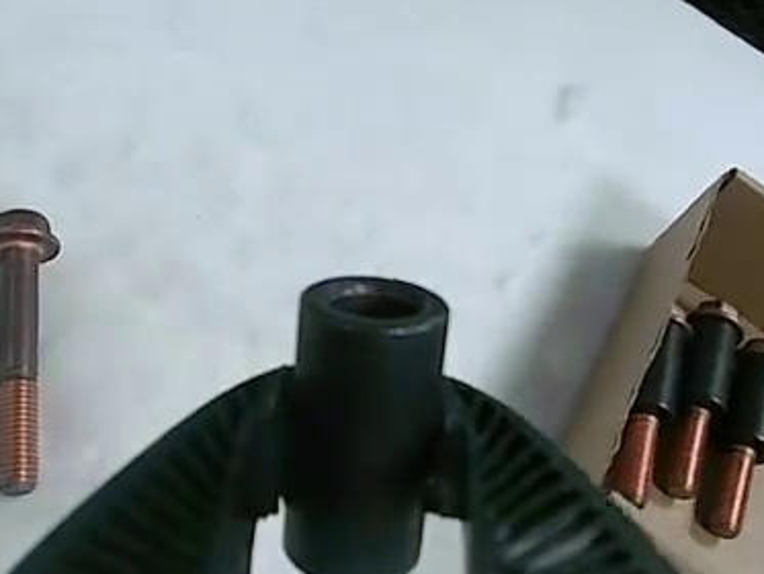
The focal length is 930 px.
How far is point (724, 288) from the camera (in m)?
0.318
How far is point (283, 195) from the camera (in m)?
0.311
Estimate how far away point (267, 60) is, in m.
0.348
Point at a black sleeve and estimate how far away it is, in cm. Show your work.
Location: (363, 429)
Edges: (286, 428), (443, 436)
Apparent size = sqrt((443 - 286)^2 + (436 - 428)^2) = 157 px
Real size ≈ 2.1 cm
Distance = focal length * real size / apparent size = 930 * 2.1 / 157 = 12.4 cm
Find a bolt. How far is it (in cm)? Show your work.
Location: (17, 349)
Edges: (19, 210), (19, 495)
Apparent size = 495 - 210 = 285 px
Real size ≈ 7.5 cm
Distance = focal length * real size / apparent size = 930 * 7.5 / 285 = 24.5 cm
